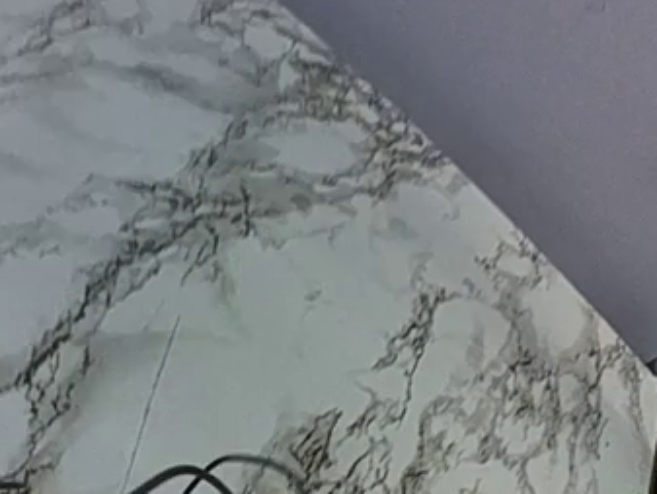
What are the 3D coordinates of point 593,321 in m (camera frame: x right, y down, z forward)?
(0.220, 0.060, 0.515)

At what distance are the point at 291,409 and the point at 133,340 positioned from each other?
0.08 meters

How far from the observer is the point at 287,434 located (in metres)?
0.28

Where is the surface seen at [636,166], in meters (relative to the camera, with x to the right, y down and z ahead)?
(0.266, -0.070, 0.526)

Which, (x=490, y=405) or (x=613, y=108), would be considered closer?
(x=490, y=405)

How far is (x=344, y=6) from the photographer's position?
60.3 centimetres

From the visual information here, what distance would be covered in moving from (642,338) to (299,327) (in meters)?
0.40

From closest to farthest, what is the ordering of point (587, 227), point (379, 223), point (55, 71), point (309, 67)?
point (55, 71) < point (379, 223) < point (309, 67) < point (587, 227)

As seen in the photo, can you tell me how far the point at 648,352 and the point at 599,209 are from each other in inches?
5.92

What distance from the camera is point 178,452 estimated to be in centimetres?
24.4

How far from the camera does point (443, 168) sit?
1.736 ft

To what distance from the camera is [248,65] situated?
464 millimetres

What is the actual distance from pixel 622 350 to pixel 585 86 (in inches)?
8.86

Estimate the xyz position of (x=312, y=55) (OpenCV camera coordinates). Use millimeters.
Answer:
(-13, -159, 533)

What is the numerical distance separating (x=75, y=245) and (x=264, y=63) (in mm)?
249

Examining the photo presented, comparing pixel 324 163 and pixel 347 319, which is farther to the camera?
pixel 324 163

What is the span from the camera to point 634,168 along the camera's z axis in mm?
527

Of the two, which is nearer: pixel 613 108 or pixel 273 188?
pixel 273 188

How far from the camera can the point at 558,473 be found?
364 mm

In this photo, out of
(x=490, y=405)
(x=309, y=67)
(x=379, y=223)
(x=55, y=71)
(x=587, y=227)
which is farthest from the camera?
(x=587, y=227)

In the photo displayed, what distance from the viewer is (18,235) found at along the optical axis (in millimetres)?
264

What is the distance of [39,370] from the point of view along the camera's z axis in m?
0.23

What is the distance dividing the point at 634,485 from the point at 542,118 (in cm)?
31.5
